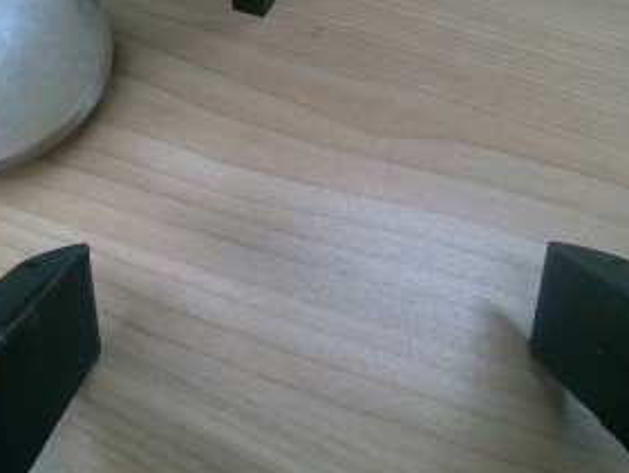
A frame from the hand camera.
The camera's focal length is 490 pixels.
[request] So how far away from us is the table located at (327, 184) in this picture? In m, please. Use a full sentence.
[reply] The distance between the camera and the table located at (327, 184) comes out to 0.155 metres.
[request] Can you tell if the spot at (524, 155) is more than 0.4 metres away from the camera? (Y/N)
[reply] N.
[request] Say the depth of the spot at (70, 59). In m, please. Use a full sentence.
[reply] The range from the camera to the spot at (70, 59) is 0.136 metres.
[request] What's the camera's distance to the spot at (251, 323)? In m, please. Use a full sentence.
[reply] The spot at (251, 323) appears at a camera distance of 0.132 metres.
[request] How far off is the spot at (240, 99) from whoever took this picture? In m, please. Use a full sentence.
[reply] From where the picture was taken, the spot at (240, 99) is about 0.168 metres away.
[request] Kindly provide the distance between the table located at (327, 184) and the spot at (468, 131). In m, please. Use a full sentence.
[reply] The straight-line distance between the table located at (327, 184) and the spot at (468, 131) is 0.055 metres.
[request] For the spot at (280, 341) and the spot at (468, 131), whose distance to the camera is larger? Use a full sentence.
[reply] Of the spot at (280, 341) and the spot at (468, 131), the one farther from the camera is the spot at (468, 131).
